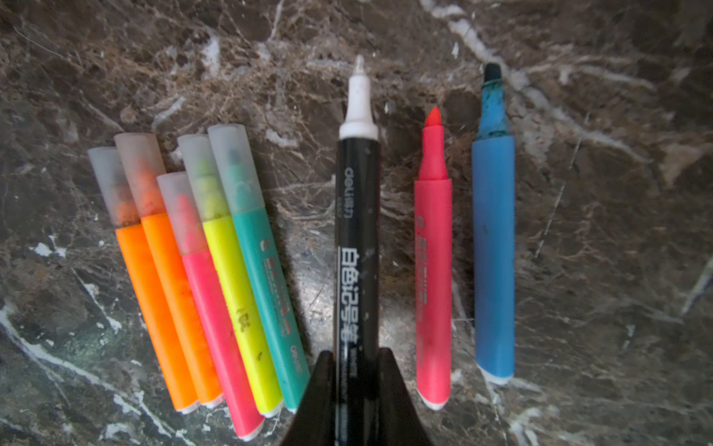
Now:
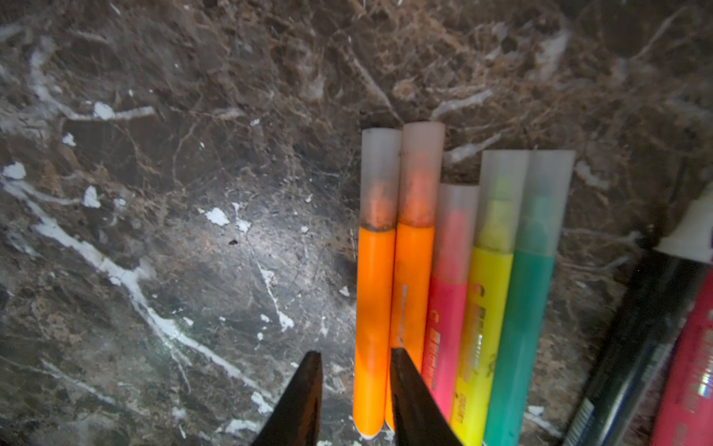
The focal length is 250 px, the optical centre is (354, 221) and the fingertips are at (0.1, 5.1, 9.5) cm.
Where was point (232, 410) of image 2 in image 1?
[104, 416]
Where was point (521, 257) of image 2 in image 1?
[235, 217]
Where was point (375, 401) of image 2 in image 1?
[177, 376]
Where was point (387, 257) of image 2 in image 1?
[142, 247]
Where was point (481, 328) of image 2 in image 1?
[223, 289]
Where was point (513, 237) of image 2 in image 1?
[223, 203]
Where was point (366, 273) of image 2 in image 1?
[131, 265]
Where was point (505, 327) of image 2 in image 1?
[246, 283]
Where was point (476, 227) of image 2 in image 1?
[195, 203]
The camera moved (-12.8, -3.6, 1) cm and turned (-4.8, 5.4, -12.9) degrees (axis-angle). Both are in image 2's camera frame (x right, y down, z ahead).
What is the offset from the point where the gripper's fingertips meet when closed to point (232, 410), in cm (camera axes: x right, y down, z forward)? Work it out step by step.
Same point in image 1: (104, 416)
Lens distortion: small
With the camera's turn undone = (104, 416) rotated by (4.8, -5.4, 12.9) degrees = (29, 339)
Parallax in x = 29 - 232 = -203 px
Pixels from centre = 29 - 354 = -325 px
Depth = (focal length × move right - pixels from centre × move ahead) / parallax = (250 × (-12.8) - (-325) × 1) / (-203) = (-3200 - (-325)) / (-203) = -2875 / (-203) = 14.2 cm
Right of the camera ≈ -7.0 cm
Down from the camera ≈ 10.0 cm
Offset = (right, down, depth) - fingertips = (-7.0, 10.0, 14.2) - (0.1, 5.1, 9.5) = (-7.1, 4.9, 4.7) cm
If I closed now, would that point be between the fingertips? no
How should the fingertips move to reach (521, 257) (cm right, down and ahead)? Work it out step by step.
Same point in image 1: (235, 217)
Lens distortion: small
With the camera's turn undone = (235, 217) rotated by (4.8, -5.4, 12.9) degrees = (210, 164)
Parallax in x = 210 - 521 = -311 px
Pixels from centre = 210 - 354 = -144 px
Depth = (focal length × move right - pixels from centre × move ahead) / parallax = (250 × (-12.8) - (-144) × 1) / (-311) = (-3200 - (-144)) / (-311) = -3056 / (-311) = 9.8 cm
Right of the camera = (x - centre x) × depth / focal length = (521 - 354) × 9.8 / 250 = 6.5 cm
Down from the camera = (y - centre y) × depth / focal length = (257 - 221) × 9.8 / 250 = 1.4 cm
Offset = (right, down, depth) - fingertips = (6.5, 1.4, 9.8) - (0.1, 5.1, 9.5) = (6.4, -3.7, 0.3) cm
If I closed now, would that point be between the fingertips? no
